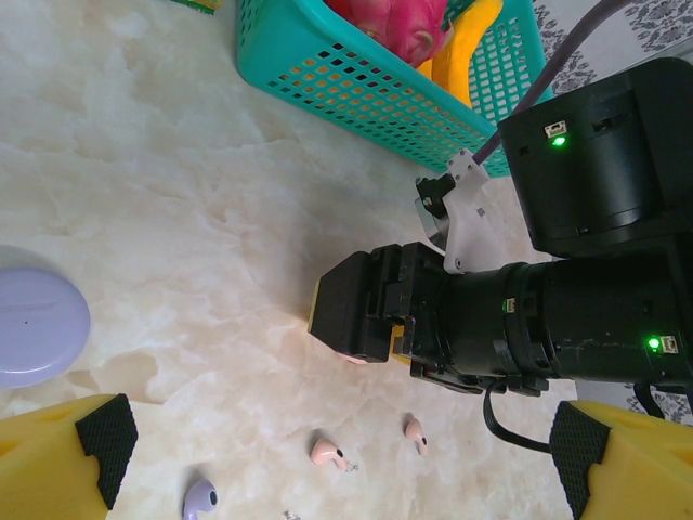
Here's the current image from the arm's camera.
horizontal and vertical fingertip correction for the lavender earbud near [198, 498] = left: 7 centimeters, down: 12 centimeters
the lavender case near [33, 325] approach depth from the gripper tips = 7 centimeters
the lavender earbud near [198, 498] forward distance from tips along the approach axis = 7 centimeters
end effector lateral offset to the lavender case near [33, 325] = left: 13 centimeters
